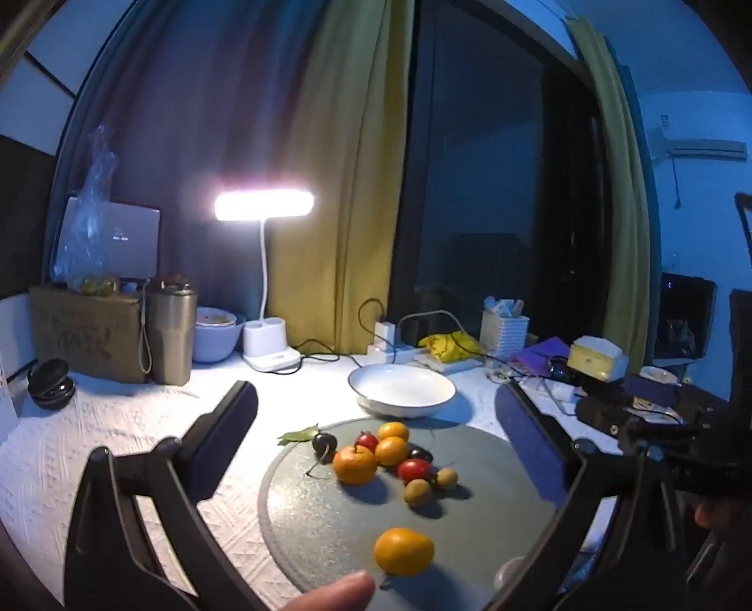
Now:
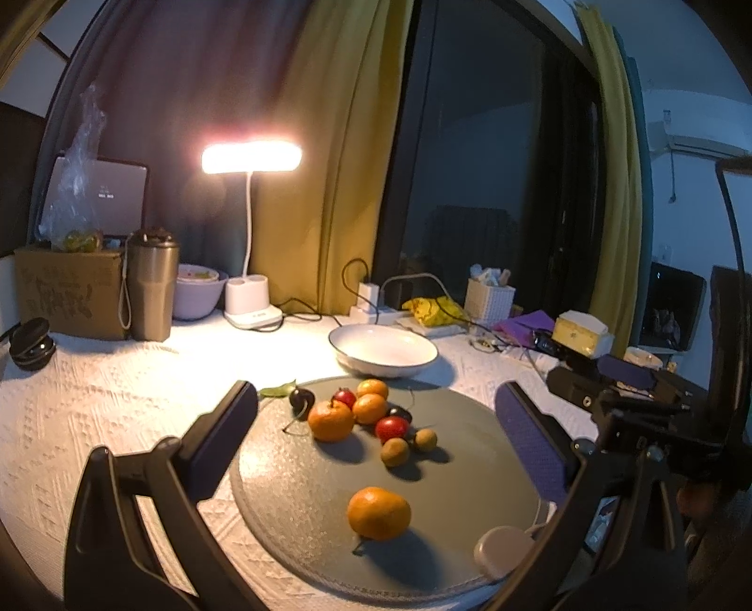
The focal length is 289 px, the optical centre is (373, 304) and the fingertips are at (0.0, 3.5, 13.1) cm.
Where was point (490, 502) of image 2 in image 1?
[509, 534]
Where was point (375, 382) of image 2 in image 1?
[396, 425]
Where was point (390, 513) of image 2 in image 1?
[415, 551]
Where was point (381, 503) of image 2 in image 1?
[406, 542]
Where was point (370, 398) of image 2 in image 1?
[391, 441]
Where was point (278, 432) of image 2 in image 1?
[303, 476]
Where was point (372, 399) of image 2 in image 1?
[393, 442]
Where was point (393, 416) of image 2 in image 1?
[414, 457]
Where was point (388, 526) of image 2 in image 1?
[413, 563]
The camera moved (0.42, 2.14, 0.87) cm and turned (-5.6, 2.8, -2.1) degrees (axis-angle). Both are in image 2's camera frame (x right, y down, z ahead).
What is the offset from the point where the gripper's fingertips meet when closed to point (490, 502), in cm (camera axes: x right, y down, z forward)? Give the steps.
Same point in image 1: (509, 534)
Lens distortion: too large to triangulate
Depth by eye ≈ 19.1 cm
Right of the camera ≈ 10.2 cm
Down from the camera ≈ 17.3 cm
From the fingertips = (right, down, depth) − fingertips = (10.2, 17.3, 19.1) − (0.0, 3.5, 13.1) = (10.2, 13.8, 6.0) cm
Would closing now pinch that exact spot? no
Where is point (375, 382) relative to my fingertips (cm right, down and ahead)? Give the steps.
Same point in image 1: (396, 425)
Lens distortion: too large to triangulate
Depth by eye ≈ 32.5 cm
Right of the camera ≈ 0.2 cm
Down from the camera ≈ 9.1 cm
From the fingertips = (right, down, depth) − fingertips = (0.2, 9.1, 32.5) − (0.0, 3.5, 13.1) = (0.2, 5.6, 19.4) cm
Would closing now pinch that exact spot? no
